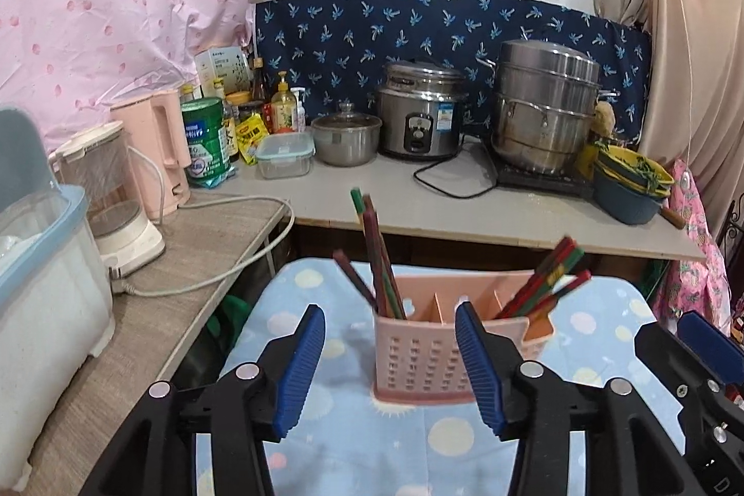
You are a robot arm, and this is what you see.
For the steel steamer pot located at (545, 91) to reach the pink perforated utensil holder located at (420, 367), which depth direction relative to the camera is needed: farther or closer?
closer
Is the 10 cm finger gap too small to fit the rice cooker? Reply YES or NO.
YES
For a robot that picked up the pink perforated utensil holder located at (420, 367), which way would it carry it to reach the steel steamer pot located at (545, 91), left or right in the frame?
right
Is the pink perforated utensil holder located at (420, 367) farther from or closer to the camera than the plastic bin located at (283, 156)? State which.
closer
